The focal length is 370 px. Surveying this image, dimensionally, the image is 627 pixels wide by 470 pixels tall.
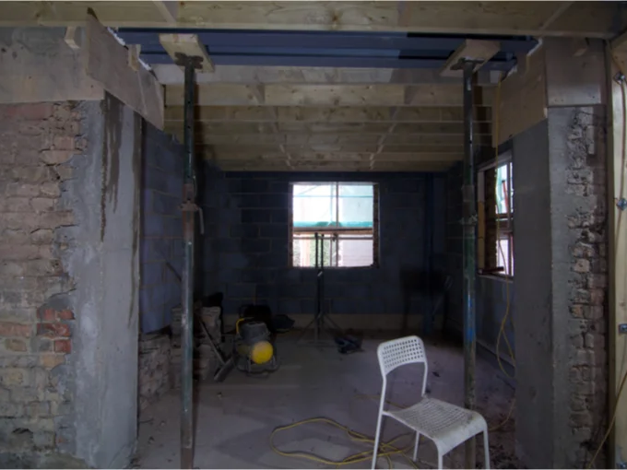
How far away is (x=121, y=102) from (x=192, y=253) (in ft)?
3.09

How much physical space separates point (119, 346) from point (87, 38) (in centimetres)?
160

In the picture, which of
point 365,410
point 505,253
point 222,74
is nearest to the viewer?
point 222,74

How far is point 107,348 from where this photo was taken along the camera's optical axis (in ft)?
6.66

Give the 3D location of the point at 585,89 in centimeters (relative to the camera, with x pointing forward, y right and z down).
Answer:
(191, 144, -77)

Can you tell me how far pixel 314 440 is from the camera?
2577mm

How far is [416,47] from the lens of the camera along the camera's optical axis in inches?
78.7

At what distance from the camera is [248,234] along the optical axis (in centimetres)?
563

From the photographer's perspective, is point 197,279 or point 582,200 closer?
point 582,200

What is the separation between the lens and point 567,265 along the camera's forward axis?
1.90 metres

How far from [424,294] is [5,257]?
485cm

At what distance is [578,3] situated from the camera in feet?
5.84

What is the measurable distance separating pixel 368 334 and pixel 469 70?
4.07 m

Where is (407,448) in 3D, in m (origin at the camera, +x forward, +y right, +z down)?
(2.45, 0.62, 1.41)

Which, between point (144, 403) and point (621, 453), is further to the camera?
point (144, 403)

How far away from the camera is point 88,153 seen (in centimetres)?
200

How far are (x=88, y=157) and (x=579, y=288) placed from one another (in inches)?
104

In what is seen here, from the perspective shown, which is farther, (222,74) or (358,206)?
(358,206)

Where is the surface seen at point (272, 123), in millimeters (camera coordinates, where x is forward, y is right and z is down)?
(3477, -375, -1034)

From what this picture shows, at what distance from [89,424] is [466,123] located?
100 inches

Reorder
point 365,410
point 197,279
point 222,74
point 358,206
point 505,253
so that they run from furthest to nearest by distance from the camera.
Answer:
point 358,206 > point 197,279 > point 505,253 > point 365,410 > point 222,74

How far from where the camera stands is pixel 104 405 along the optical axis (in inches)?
79.4

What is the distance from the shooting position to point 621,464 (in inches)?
70.8
